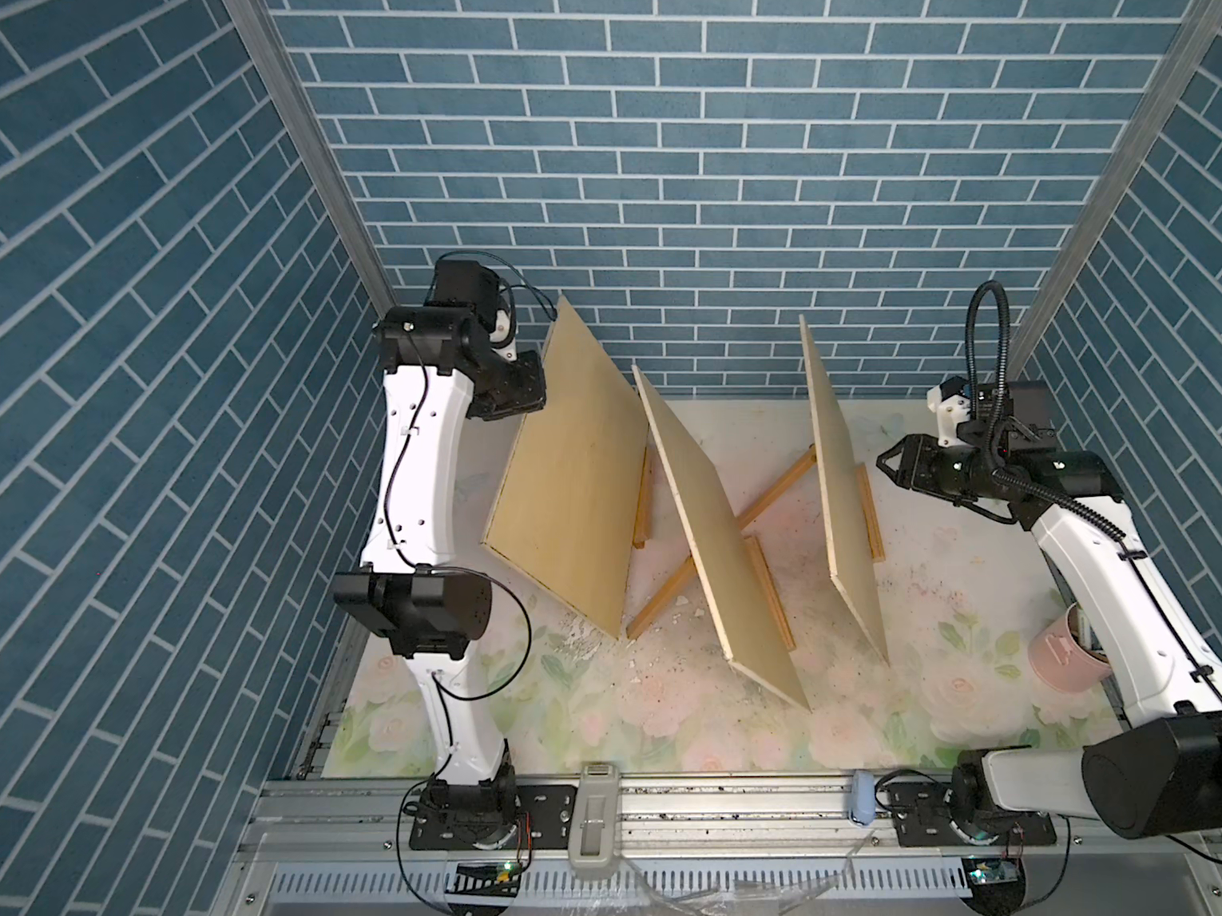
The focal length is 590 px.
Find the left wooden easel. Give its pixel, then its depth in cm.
(643, 524), 96.7 cm
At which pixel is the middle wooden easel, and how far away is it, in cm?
(646, 527), 96.3 cm
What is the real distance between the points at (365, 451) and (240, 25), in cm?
60.5
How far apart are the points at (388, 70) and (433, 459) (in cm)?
63.0
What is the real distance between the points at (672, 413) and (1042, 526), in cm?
54.9
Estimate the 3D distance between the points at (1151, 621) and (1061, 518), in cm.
9.8
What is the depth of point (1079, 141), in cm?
87.6
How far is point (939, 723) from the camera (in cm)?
83.3
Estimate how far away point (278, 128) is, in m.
0.81
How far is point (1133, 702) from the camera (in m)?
0.44
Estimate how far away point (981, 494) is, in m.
0.64
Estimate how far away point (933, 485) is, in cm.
69.5
